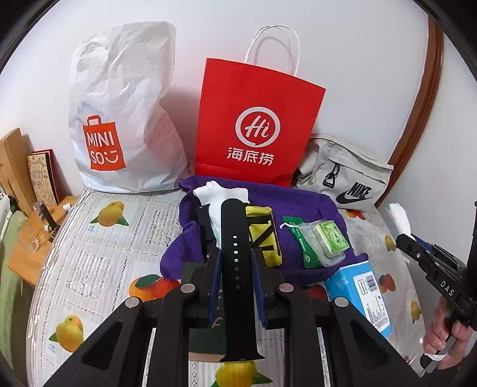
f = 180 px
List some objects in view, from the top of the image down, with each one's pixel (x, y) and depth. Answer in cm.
red paper bag: [255, 123], 31.4 cm
beige Nike bag: [354, 177], 39.5 cm
white cloth: [212, 193], 28.7 cm
purple towel: [311, 206], 41.0 cm
yellow black pouch: [262, 233], 29.3 cm
blue white box: [357, 283], 23.0 cm

